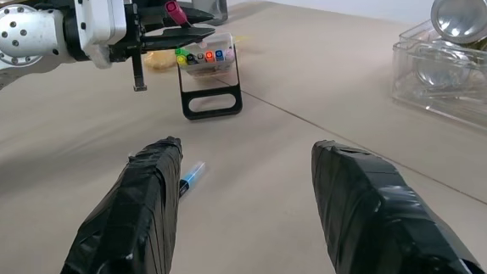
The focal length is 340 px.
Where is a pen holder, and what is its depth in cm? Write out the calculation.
Position in the image: (209, 75)
Endpoints: (179, 79), (238, 73)
Apparent size = √((238 - 179)² + (79 - 73)²) = 59 px
True size ≈ 8.1 cm
Distance = focal length · true size / apparent size = 340 · 8.1 / 59 = 46.7 cm
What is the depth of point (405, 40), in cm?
36.3
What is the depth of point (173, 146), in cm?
9.6
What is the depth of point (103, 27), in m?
0.264
